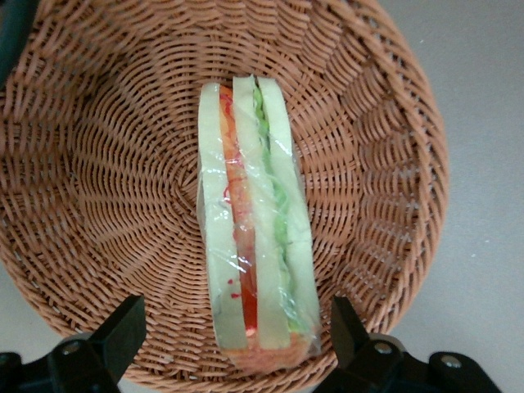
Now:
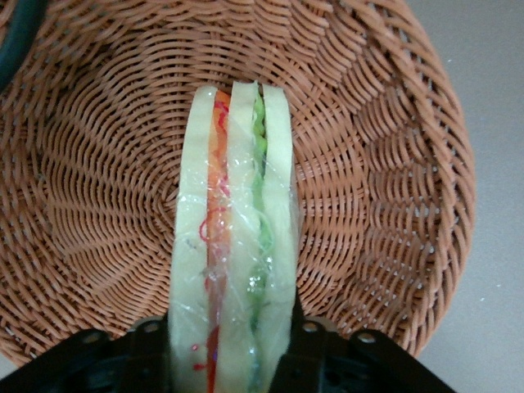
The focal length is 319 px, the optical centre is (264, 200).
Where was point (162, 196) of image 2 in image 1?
[178, 182]
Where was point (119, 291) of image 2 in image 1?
[147, 272]
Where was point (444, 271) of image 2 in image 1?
[427, 223]
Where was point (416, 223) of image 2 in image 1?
[401, 184]
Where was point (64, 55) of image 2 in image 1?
[87, 66]
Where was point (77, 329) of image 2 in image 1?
[112, 307]
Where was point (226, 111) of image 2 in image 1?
[230, 101]
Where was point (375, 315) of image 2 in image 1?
[373, 272]
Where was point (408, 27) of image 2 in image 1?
[375, 15]
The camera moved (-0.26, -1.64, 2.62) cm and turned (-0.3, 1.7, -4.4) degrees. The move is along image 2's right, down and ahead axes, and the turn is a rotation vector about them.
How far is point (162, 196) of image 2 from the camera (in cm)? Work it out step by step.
Same point in image 1: (178, 182)
Lens distortion: small
Corrected for the turn = (178, 182) rotated by (0.3, -1.7, 4.4) degrees = (169, 173)
Disparity in y = 173 - 196 = -23 px
Pixels from centre = 173 - 200 = -27 px
Depth = (focal length * move down - pixels from centre * move ahead) / disparity = (319 * (-1.64) - (-27) * 2.62) / (-23) = (-523.16 - (-70.74)) / (-23) = -452.42 / (-23) = 19.7 cm
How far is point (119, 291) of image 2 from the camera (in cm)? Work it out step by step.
Same point in image 1: (147, 272)
Lens distortion: small
Corrected for the turn = (147, 272) rotated by (0.3, -1.7, 4.4) degrees = (131, 261)
Disparity in y = 261 - 291 = -30 px
Pixels from centre = 261 - 200 = 61 px
Depth = (focal length * move down - pixels from centre * move ahead) / disparity = (319 * (-1.64) - 61 * 2.62) / (-30) = (-523.16 - 159.82) / (-30) = -682.98 / (-30) = 22.8 cm
